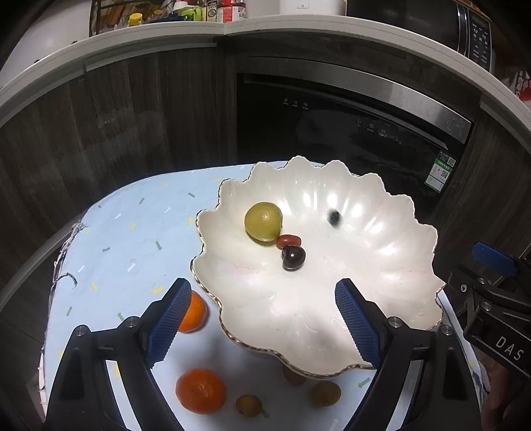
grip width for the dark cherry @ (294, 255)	1.0 in
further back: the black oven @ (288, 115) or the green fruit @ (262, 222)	The black oven
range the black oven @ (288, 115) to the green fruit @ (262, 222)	14.3 in
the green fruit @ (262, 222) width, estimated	1.7 in
